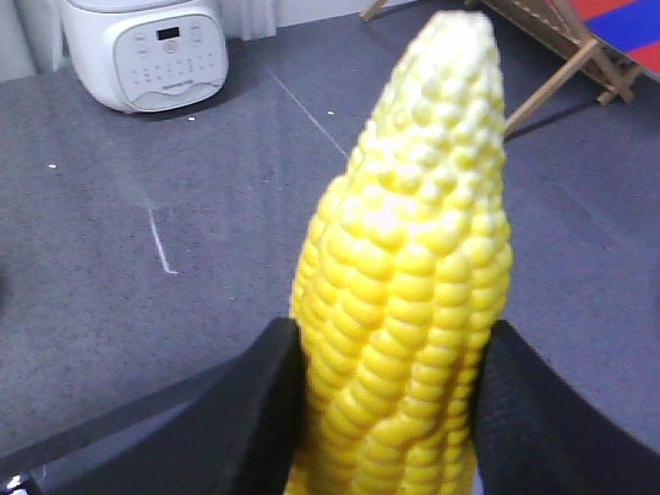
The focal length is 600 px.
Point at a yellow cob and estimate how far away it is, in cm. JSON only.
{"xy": [401, 283], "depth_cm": 9.9}
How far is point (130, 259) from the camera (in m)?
0.66
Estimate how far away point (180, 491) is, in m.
0.07
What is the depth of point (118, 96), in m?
0.82
